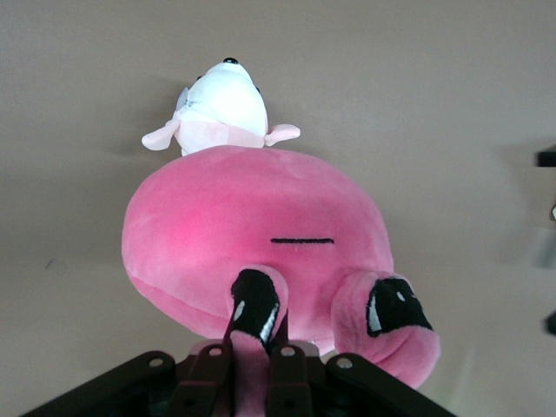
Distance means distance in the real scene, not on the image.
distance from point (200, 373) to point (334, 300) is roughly 3.1 in
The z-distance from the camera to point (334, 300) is 6.4 in.
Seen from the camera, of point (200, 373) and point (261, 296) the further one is point (261, 296).
